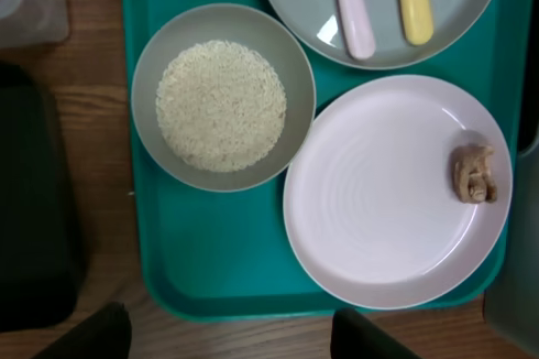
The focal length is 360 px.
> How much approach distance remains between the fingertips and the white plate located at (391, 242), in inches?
7.3 inches
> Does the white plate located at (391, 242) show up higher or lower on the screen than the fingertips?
higher
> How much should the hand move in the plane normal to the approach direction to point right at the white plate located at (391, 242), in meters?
right by 0.136 meters; down by 0.099 meters
